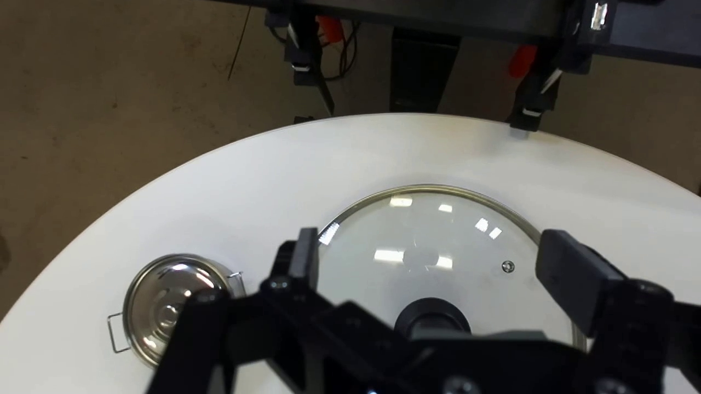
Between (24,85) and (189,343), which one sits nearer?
(189,343)

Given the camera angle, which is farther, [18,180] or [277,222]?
[18,180]

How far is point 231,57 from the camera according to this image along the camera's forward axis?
3.969ft

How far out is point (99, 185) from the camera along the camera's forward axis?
1.206 m

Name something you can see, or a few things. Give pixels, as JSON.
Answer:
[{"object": "glass lid", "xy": [471, 285]}]

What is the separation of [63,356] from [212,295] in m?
0.390

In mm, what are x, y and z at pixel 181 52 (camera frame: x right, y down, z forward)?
(-518, -447, 1229)

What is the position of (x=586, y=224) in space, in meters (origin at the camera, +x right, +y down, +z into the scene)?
(0.203, 0.022, 0.346)

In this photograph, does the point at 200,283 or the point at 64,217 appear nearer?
the point at 200,283

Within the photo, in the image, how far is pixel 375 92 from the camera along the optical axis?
1.145m

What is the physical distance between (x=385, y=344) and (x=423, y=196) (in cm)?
28.7

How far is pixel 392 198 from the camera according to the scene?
0.368 m

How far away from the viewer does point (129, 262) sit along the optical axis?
391 mm

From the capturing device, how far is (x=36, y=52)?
1266mm

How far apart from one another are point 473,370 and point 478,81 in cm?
113.8

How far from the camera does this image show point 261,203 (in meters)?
0.383

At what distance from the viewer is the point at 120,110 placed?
1.227 meters

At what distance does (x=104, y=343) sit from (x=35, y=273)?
107.4cm
